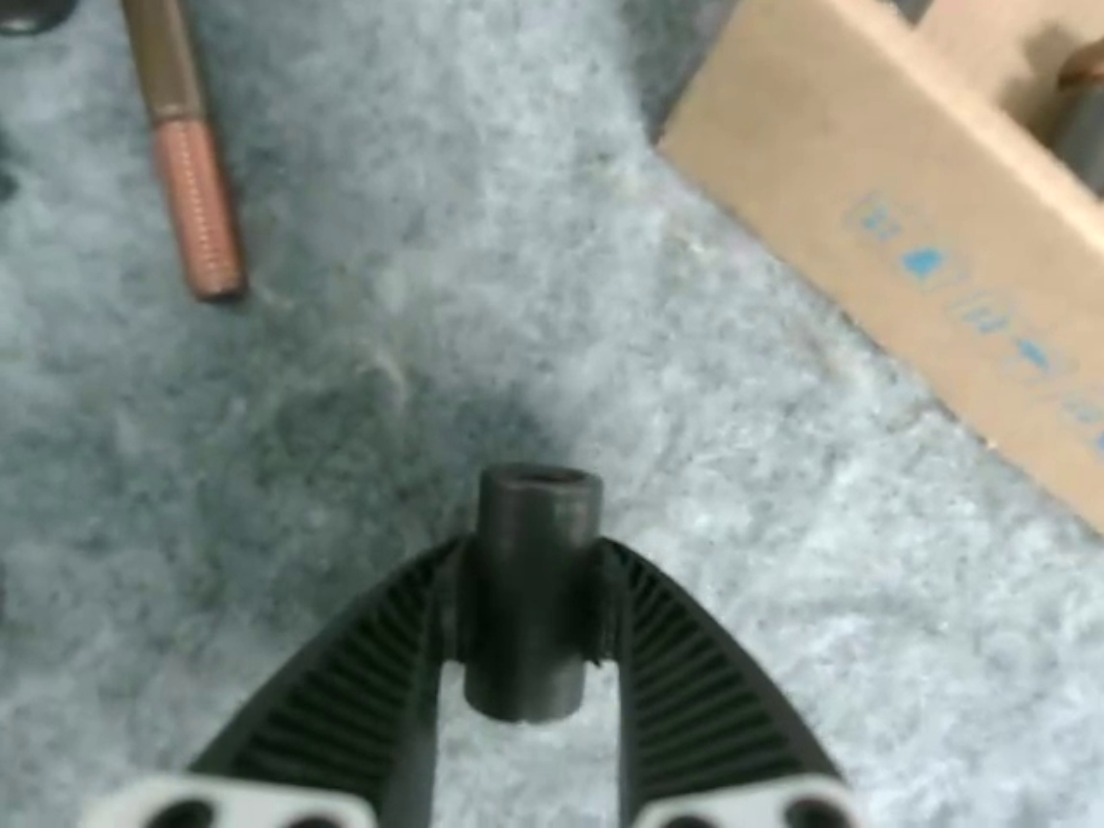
will need to grip the gripped sleeve, how wide is it
Answer:
Approximately 20 mm
So how long's the gripped sleeve?
Answer:
Approximately 36 mm
What's the camera's distance to the gripped sleeve?
Answer:
Approximately 107 mm
